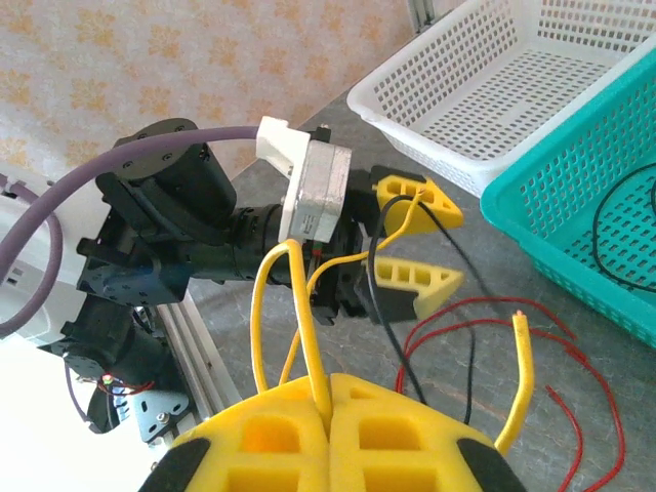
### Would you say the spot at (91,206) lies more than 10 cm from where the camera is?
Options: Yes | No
Yes

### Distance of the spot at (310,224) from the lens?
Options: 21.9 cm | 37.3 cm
21.9 cm

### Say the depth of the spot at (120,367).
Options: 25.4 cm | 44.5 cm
44.5 cm

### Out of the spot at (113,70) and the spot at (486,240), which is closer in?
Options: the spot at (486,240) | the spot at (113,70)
the spot at (486,240)

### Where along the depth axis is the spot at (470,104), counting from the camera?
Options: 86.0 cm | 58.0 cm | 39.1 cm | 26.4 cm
58.0 cm

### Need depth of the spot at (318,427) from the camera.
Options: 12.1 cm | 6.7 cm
6.7 cm

